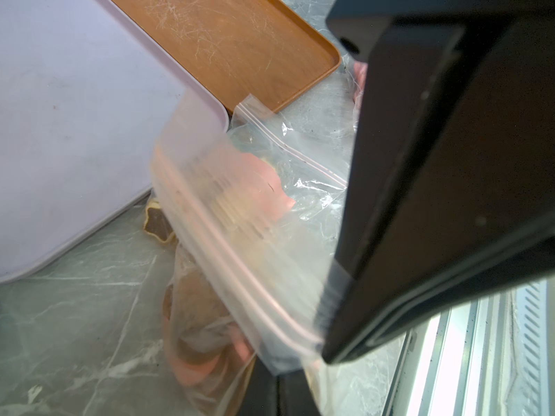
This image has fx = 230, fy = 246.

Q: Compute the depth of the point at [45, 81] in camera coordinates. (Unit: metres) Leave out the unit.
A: 0.209
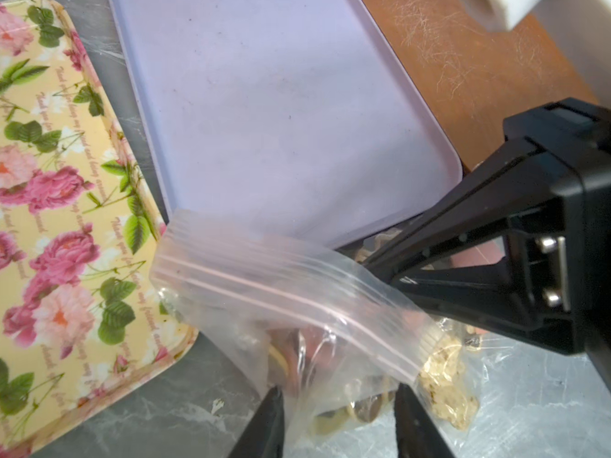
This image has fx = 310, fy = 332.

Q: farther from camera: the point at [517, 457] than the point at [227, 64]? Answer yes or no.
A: No.
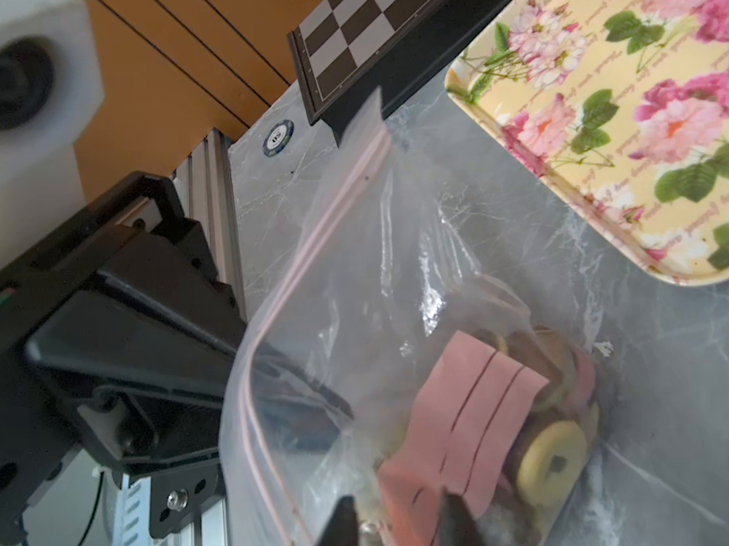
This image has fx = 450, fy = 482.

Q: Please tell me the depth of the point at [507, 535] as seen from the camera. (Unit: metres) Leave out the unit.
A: 0.133
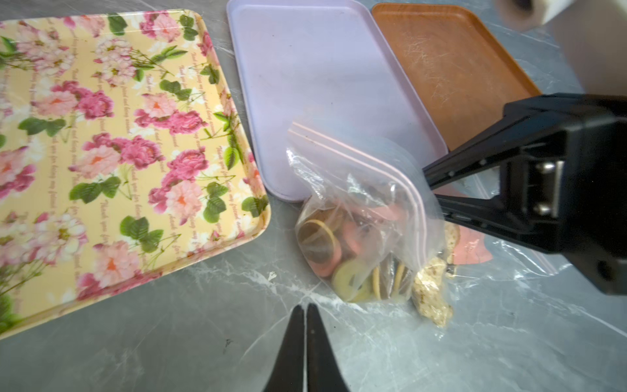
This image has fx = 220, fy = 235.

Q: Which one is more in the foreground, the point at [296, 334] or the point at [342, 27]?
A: point at [296, 334]
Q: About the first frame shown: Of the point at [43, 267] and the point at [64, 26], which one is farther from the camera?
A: point at [64, 26]
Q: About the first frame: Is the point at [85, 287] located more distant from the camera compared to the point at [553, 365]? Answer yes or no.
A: No.
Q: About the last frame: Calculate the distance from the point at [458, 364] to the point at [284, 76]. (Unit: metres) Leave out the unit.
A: 0.325
